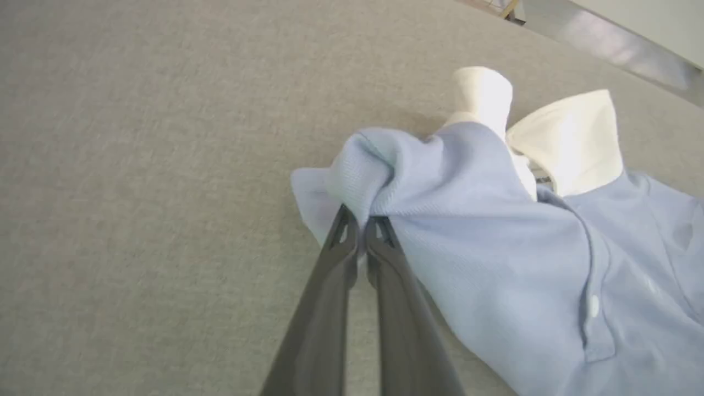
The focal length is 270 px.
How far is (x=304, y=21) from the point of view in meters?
0.22

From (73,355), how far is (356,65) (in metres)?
0.26

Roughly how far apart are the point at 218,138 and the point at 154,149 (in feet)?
0.12

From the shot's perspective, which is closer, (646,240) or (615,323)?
(615,323)

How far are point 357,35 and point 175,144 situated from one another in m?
0.16

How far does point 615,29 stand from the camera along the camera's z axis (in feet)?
3.03

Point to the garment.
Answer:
[494, 231]

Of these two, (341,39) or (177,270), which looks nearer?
(177,270)

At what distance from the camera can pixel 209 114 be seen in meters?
0.18

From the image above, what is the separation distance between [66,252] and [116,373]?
0.07m

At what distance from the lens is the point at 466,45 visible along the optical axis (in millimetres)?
253

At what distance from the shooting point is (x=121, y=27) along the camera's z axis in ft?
0.60

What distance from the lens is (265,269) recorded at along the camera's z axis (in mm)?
160

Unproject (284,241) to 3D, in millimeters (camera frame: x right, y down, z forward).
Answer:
(-42, 33, 166)

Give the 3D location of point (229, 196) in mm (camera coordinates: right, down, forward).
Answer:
(-76, 6, 165)

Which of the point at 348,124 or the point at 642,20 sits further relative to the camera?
the point at 642,20

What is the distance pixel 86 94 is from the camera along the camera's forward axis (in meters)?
0.17

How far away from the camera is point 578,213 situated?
0.18 meters
